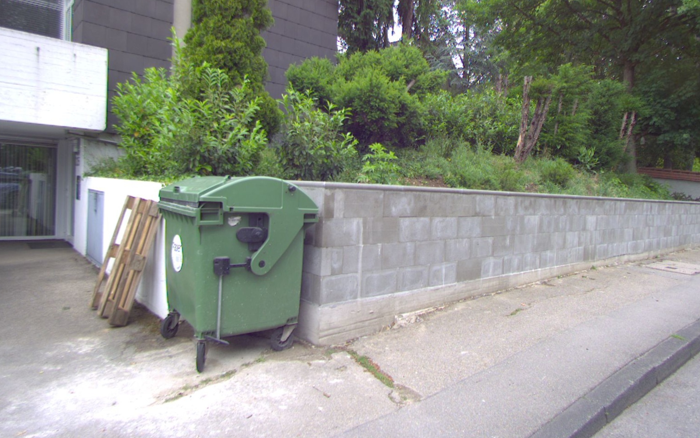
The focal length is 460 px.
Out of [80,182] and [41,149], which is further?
[41,149]

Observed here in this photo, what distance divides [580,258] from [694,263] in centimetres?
325

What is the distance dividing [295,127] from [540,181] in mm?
6697

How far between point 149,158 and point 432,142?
4.77 meters

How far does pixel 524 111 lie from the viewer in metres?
11.1

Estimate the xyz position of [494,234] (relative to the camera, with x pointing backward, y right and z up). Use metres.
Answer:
(-5.76, 1.84, -0.19)

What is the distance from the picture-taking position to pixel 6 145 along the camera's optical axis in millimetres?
9265

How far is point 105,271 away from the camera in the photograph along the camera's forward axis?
197 inches

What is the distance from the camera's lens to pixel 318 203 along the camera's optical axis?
153 inches

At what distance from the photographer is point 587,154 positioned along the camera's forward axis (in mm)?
13935

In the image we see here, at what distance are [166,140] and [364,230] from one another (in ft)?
7.27

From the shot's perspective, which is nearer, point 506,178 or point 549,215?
point 549,215

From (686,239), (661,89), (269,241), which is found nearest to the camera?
(269,241)

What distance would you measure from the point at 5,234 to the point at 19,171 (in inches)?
49.5

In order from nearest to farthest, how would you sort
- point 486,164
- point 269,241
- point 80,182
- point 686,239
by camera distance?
1. point 269,241
2. point 80,182
3. point 486,164
4. point 686,239

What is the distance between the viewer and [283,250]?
370cm

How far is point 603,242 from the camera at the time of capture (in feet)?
26.2

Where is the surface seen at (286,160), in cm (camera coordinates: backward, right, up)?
(-587, -82, 72)

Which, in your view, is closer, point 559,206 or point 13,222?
point 559,206

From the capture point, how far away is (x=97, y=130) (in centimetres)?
791

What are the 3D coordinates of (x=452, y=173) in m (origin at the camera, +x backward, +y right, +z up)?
(-8.08, 1.83, 0.78)

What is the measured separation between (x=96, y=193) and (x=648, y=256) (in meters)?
10.4

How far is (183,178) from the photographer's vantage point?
4506mm
